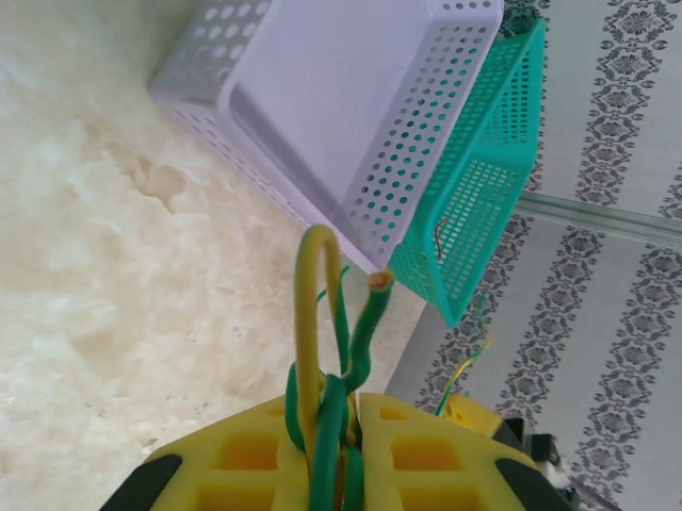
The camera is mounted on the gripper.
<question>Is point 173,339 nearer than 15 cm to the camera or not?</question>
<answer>no</answer>
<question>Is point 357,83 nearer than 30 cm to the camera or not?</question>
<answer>no</answer>
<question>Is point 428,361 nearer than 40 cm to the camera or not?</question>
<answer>no</answer>
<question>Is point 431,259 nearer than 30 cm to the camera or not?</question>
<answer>no</answer>
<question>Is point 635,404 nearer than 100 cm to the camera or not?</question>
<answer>yes</answer>
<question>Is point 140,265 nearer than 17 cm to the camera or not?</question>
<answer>no</answer>
